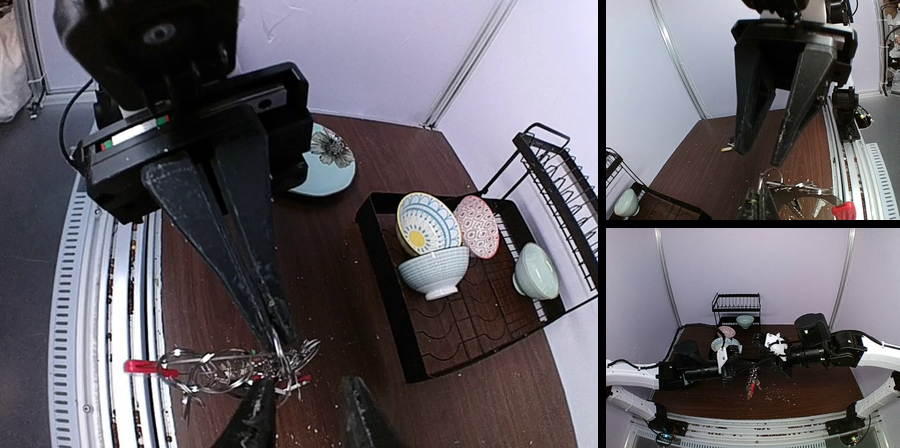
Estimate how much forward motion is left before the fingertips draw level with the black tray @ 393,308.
Approximately 26.8 centimeters.

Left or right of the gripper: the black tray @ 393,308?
The black tray @ 393,308? right.

